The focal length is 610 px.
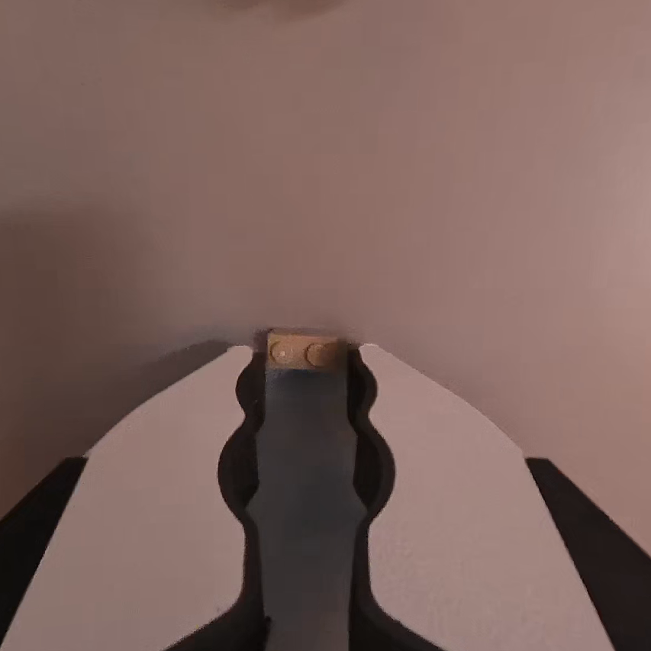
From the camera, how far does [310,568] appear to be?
0.520 ft

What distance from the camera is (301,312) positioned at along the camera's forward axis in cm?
15.0

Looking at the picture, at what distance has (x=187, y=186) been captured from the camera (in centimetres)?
15.0

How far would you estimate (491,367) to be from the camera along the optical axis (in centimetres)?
14.6

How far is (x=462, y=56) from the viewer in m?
0.14

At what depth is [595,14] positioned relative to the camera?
5.33 inches

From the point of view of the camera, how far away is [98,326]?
0.516 ft

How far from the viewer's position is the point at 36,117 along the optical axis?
0.15m
